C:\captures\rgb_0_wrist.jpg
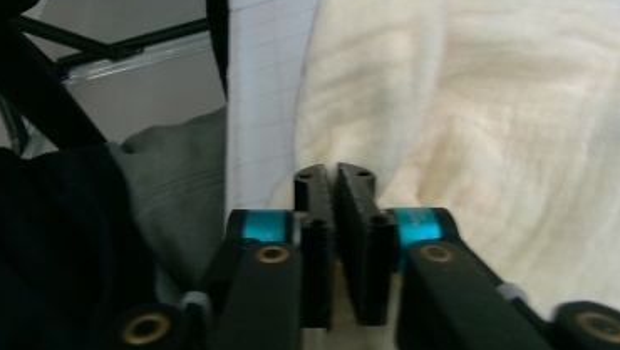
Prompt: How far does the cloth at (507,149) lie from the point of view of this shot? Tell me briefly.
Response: The cloth at (507,149) sits about 14.1 cm away.

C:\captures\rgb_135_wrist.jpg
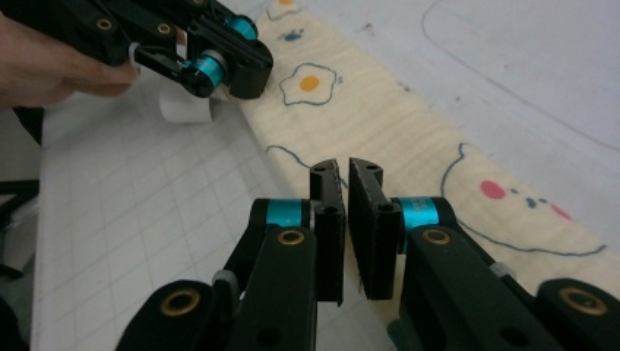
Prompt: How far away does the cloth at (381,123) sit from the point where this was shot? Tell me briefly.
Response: I'd say 12.6 cm.

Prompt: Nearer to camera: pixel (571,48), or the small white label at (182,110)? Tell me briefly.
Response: Pixel (571,48) is nearer the lens.

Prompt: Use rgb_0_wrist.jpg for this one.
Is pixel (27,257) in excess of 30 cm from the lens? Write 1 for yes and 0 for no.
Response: 0

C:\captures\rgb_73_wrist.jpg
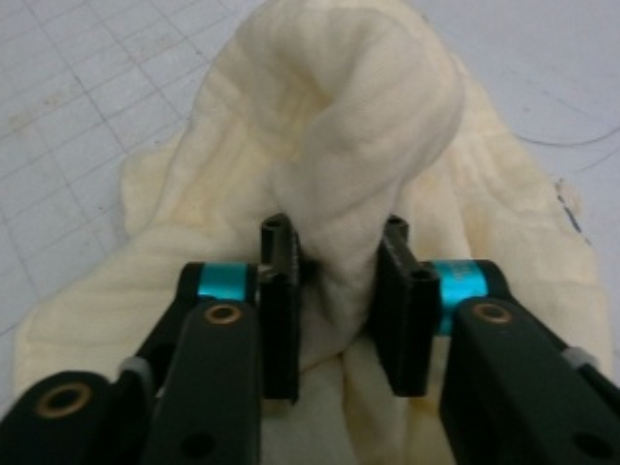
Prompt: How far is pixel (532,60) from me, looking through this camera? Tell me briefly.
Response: 15.8 cm, roughly.

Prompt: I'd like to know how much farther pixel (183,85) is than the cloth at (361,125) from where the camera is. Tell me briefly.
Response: 8.3 cm more distance.

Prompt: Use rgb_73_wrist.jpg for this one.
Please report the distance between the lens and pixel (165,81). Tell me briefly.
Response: Pixel (165,81) sits about 16.5 cm away.

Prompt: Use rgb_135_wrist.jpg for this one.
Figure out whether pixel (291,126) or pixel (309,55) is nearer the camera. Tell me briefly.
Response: Pixel (291,126) is closest.

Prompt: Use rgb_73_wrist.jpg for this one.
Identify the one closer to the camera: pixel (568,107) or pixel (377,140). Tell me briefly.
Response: It's pixel (377,140).

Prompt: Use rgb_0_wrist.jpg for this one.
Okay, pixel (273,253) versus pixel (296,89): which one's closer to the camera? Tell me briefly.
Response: Pixel (273,253), it seems.

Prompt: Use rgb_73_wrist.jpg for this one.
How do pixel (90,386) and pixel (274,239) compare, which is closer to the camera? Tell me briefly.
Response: It looks like pixel (90,386) is nearer.

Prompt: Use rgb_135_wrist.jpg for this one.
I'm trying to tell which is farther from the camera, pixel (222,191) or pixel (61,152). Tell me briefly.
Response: I'd go with pixel (61,152).

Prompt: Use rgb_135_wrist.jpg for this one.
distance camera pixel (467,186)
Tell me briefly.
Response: Depth: 9.4 cm.

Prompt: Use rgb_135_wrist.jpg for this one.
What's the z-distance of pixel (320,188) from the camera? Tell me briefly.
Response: Its depth is about 9.0 cm.

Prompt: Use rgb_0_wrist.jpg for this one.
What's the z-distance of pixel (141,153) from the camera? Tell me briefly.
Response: It's 27.5 cm away.

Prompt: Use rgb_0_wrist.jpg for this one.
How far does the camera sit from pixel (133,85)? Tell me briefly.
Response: I'd say 123.2 cm.

